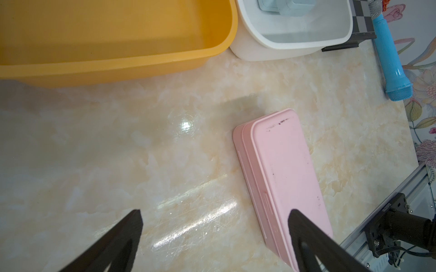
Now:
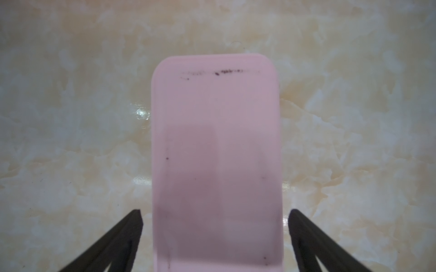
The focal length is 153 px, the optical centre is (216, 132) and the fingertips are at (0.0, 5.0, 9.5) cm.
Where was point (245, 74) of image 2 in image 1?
[289, 120]
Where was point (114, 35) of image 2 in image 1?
[175, 108]
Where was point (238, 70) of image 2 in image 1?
[286, 119]
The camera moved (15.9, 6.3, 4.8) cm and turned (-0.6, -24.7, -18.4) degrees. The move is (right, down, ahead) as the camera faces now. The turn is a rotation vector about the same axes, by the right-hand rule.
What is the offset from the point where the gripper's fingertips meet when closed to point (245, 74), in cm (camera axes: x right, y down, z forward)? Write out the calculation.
Same point in image 1: (289, 120)
Lens distortion: small
Without the rotation = (289, 120) rotated by (0.6, 24.7, 18.4) degrees = (399, 160)
Disparity in x = 399 - 245 = 154 px
Pixels from centre = 399 - 216 = 183 px
Depth = (focal length × move right - pixels from centre × move ahead) / disparity = (153 × 15.9 - 183 × 4.8) / 154 = (2432.7 - 878.4) / 154 = 1554.3 / 154 = 10.1 cm
Right of the camera ≈ 1.9 cm
Down from the camera ≈ -3.6 cm
From the fingertips = (right, down, depth) - fingertips = (1.9, -3.6, 10.1) - (0.0, 5.0, 9.5) = (1.9, -8.6, 0.6) cm
Is that point where the fingertips would close? no
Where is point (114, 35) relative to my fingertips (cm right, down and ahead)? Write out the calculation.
Same point in image 1: (175, 108)
Lens distortion: small
Without the rotation = (175, 108) rotated by (0.6, 24.7, 18.4) degrees = (251, 106)
Disparity in x = 251 - 114 = 137 px
Pixels from centre = 251 - 216 = 35 px
Depth = (focal length × move right - pixels from centre × move ahead) / disparity = (153 × 15.9 - 35 × 4.8) / 137 = (2432.7 - 168) / 137 = 2264.7 / 137 = 16.5 cm
Right of the camera ≈ -11.1 cm
Down from the camera ≈ -9.9 cm
From the fingertips = (right, down, depth) - fingertips = (-11.1, -9.9, 16.5) - (0.0, 5.0, 9.5) = (-11.1, -14.9, 7.0) cm
Is that point where the fingertips would close? no
